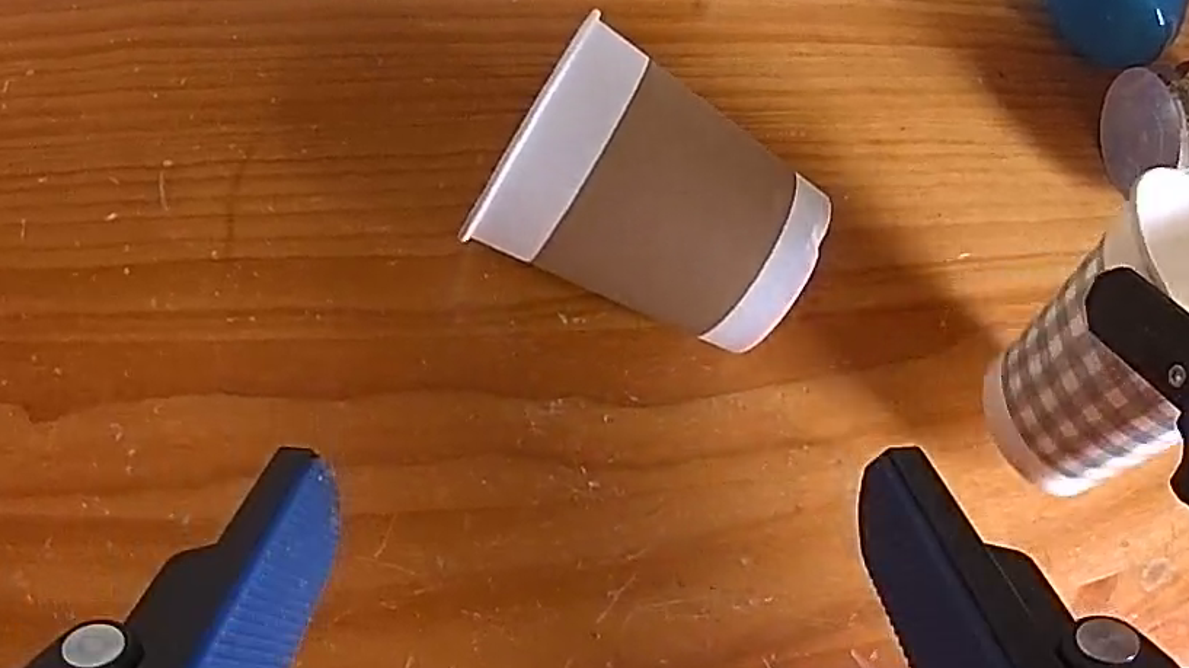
If this image had been mistakenly mirrored left-to-right, on which side of the checked cup at (x=1099, y=380) would the brown cup at (x=662, y=205) appear, right or left?
A. right
B. left
A
If you cut the picture in two and binned the half without the checked cup at (x=1099, y=380), which half, right or left, did you bin?
A. right
B. left
B
